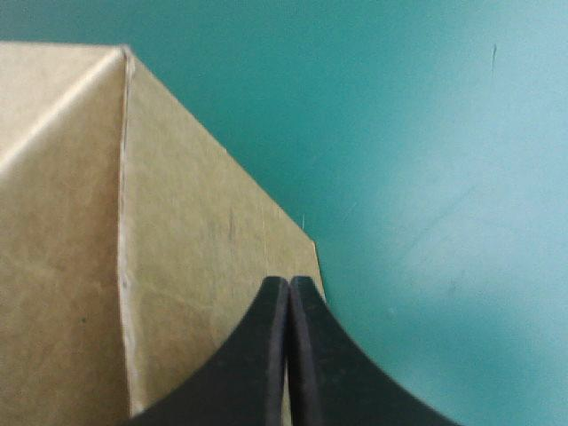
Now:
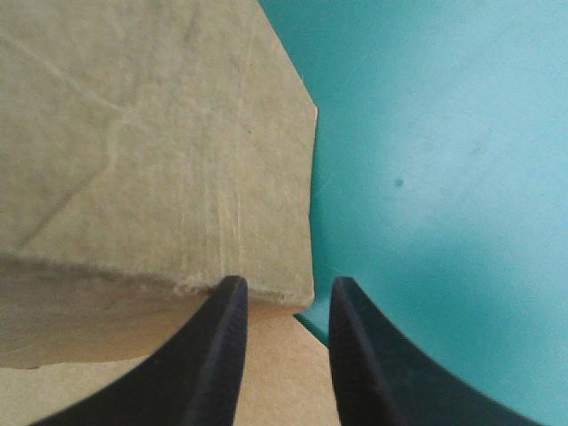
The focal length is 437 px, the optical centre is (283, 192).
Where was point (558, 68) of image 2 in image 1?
[516, 223]
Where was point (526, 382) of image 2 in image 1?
out of view
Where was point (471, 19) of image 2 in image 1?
[441, 178]
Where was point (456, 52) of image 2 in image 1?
[431, 205]
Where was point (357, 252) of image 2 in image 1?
hidden
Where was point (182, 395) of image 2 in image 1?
on the gripper
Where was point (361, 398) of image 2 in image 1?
on the gripper
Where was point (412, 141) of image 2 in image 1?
[397, 279]
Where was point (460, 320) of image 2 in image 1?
out of view
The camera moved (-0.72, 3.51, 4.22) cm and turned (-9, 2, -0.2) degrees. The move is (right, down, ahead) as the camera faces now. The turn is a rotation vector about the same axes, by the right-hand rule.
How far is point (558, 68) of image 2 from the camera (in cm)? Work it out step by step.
Same point in image 1: (516, 223)
Lens distortion: small
With the camera's turn undone = (516, 223) rotated by (9, -2, 0.2) degrees = (497, 155)
Parallax in y = 155 - 68 = 87 px
Pixels from centre = 155 - 192 = -37 px
Depth = (focal length · move down - pixels from centre · move ahead) / parallax = (437 · 3.51 - (-37) · 4.22) / 87 = (1533.87 - (-156.14)) / 87 = 1690.01 / 87 = 19.4 cm
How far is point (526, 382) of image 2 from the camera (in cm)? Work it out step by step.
Same point in image 1: out of view, so can't triangulate
Estimated depth ≈ 19.3 cm
